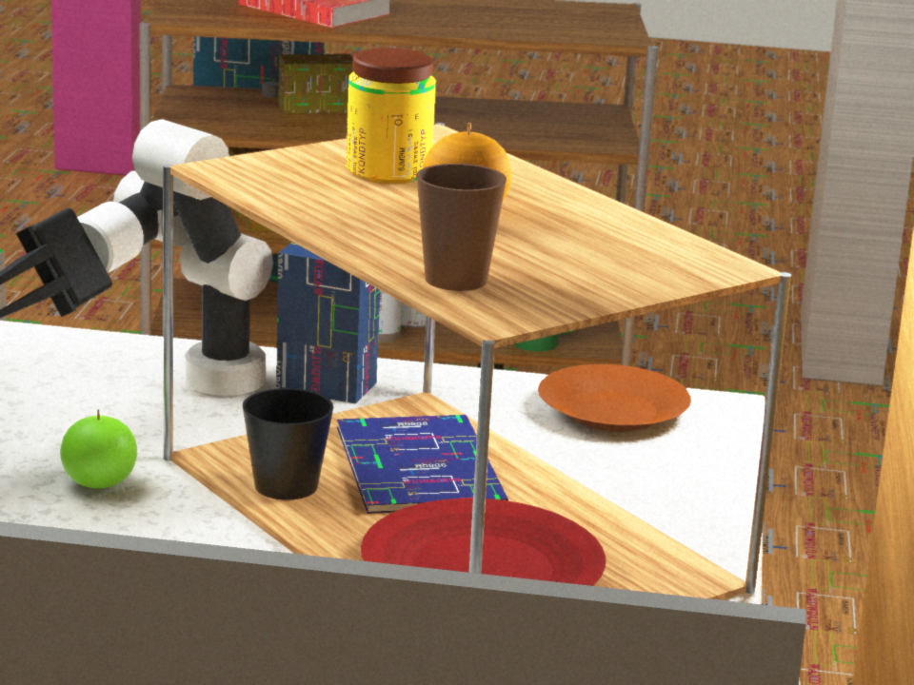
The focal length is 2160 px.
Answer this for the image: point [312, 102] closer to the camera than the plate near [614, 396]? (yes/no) No.
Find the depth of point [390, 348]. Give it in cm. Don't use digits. Three hundred fifty-seven centimetres.
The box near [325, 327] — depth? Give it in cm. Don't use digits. Two hundred nineteen centimetres.
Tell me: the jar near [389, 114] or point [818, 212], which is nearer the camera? The jar near [389, 114].
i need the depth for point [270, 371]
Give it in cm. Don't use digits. Two hundred twenty-eight centimetres.
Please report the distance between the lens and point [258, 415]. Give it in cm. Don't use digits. Two hundred one centimetres.
